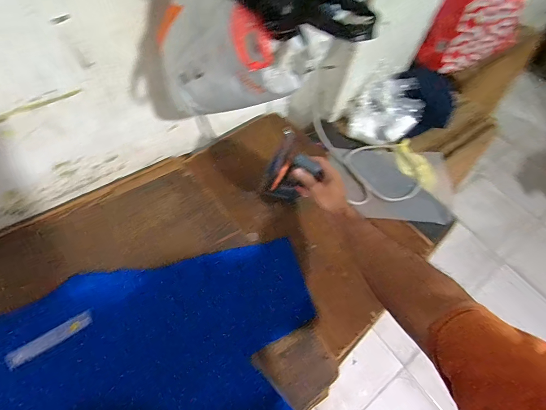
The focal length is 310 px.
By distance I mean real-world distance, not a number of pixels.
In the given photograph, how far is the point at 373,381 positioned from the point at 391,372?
0.080 m

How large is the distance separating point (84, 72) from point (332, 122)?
607mm

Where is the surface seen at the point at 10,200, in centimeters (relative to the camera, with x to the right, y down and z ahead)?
(-56.0, -1.0, 64.2)

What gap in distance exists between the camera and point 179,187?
0.754m

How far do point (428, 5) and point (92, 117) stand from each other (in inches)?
33.76

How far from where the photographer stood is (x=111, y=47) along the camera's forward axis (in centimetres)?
52.7

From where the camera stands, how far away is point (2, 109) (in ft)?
1.640

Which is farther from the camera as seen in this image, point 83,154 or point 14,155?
point 83,154

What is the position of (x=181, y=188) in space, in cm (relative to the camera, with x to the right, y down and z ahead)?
(-22.4, -4.2, 75.3)

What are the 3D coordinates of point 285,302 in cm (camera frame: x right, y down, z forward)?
(2.3, 19.6, 63.8)

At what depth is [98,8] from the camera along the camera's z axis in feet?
1.549

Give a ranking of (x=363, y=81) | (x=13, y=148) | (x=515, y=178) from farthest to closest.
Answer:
(x=515, y=178), (x=363, y=81), (x=13, y=148)

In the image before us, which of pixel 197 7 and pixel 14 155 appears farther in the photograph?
pixel 14 155

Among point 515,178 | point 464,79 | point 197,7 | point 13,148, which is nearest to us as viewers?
point 197,7

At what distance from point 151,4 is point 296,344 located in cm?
65.3

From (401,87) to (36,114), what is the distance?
835 mm

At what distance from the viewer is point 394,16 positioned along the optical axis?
0.724 meters

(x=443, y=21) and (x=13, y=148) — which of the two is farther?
(x=443, y=21)

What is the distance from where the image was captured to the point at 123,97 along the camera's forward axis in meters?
0.621

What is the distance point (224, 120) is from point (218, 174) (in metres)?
0.190

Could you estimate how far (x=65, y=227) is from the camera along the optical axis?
0.698 m

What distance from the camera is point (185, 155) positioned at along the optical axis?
818 mm

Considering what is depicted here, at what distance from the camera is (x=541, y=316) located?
5.148 ft
